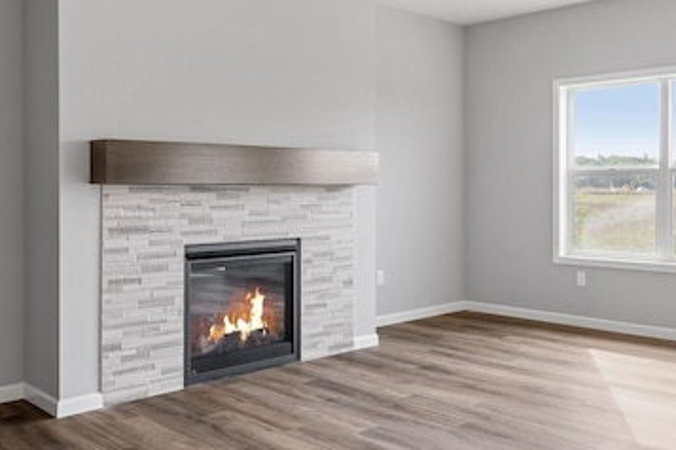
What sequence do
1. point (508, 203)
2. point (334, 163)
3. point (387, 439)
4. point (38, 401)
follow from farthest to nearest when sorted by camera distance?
point (508, 203) → point (334, 163) → point (38, 401) → point (387, 439)

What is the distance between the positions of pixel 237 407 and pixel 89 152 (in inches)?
60.0

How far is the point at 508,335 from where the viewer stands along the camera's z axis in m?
5.51

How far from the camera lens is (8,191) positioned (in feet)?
13.8

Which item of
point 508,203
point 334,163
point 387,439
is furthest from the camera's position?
point 508,203

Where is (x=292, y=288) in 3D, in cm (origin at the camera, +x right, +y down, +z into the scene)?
(-28, 41, 486)

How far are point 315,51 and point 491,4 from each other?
1.78m

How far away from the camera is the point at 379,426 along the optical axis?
11.6 ft

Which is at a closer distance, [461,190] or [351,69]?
[351,69]

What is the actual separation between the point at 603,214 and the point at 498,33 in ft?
6.17

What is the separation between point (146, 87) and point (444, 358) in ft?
8.17

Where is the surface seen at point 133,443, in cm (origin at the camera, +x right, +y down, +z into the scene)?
(-89, 97, 346)

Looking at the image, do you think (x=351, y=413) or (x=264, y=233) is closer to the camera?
(x=351, y=413)

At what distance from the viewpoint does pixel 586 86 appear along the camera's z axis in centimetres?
575

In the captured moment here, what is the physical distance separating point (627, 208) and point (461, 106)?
1.83 metres

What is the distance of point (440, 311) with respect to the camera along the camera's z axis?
6.46 m

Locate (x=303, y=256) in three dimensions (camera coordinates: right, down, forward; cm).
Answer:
(-21, 20, 489)

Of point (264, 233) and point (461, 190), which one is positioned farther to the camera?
point (461, 190)

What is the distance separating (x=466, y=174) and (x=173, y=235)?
126 inches

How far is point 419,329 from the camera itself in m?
5.81

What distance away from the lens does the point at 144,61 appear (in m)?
4.15

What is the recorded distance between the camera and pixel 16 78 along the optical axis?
4.20 meters

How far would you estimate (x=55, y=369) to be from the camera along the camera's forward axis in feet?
12.9
